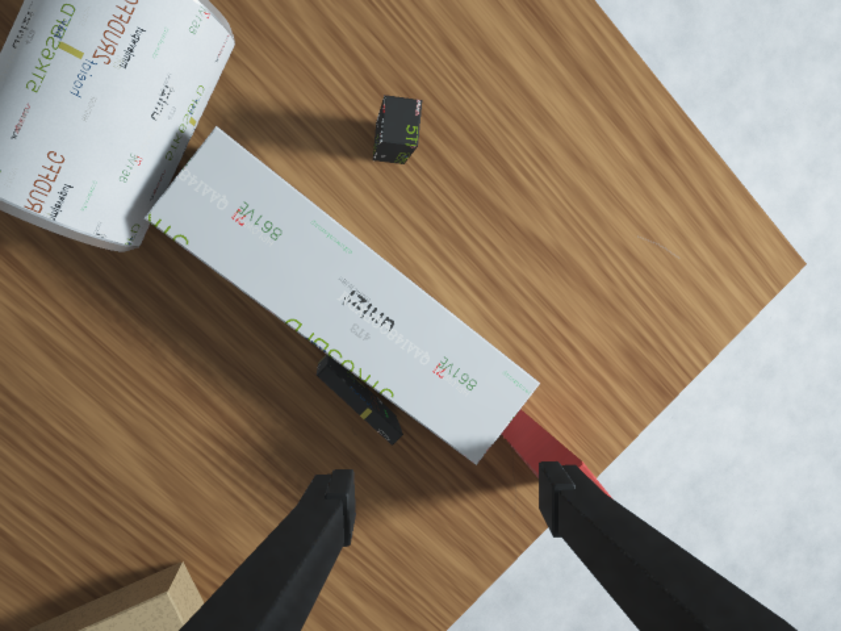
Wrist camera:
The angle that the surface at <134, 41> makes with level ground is 25 degrees.
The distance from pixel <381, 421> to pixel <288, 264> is 90 mm.
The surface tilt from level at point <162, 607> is 0 degrees.
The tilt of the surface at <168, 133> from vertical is 22 degrees.
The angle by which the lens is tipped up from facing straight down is 10 degrees.
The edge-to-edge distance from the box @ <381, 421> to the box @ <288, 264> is 7 mm.
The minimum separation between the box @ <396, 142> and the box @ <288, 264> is 39 mm.
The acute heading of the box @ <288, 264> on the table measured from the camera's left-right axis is 38 degrees.
